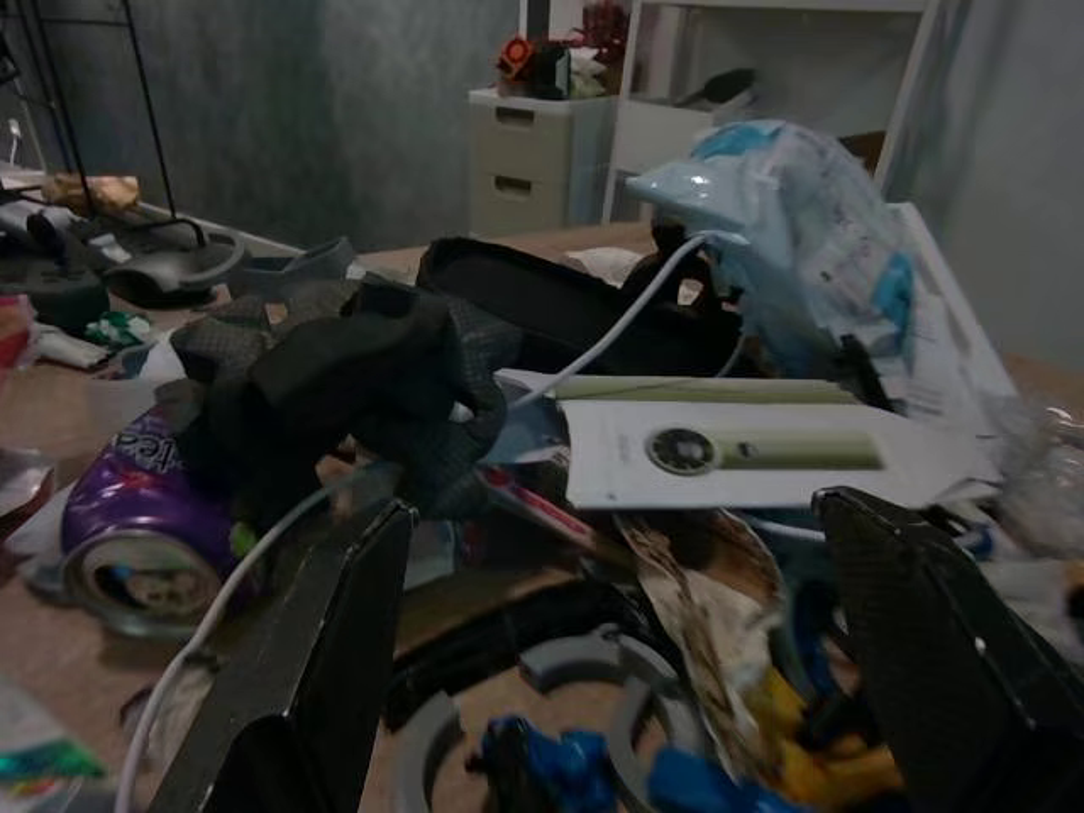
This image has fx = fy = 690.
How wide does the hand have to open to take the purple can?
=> 61 millimeters
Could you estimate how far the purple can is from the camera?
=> 219 millimeters
